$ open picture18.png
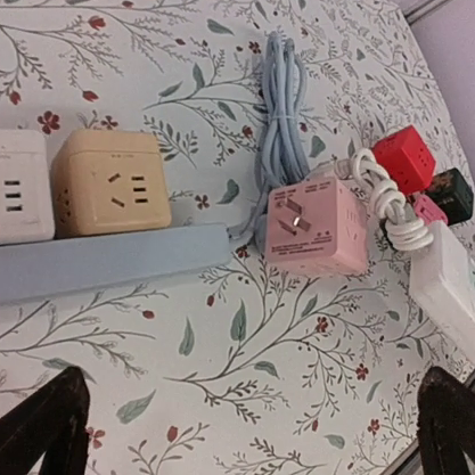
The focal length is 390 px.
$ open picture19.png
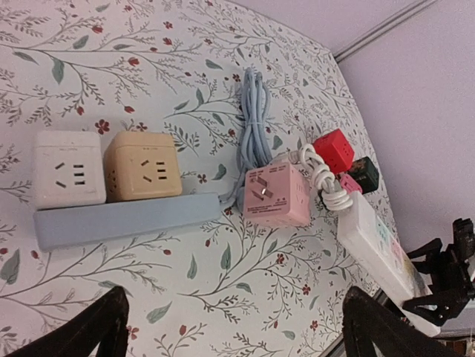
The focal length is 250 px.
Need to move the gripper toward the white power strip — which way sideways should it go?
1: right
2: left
1

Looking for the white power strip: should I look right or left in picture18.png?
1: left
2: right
2

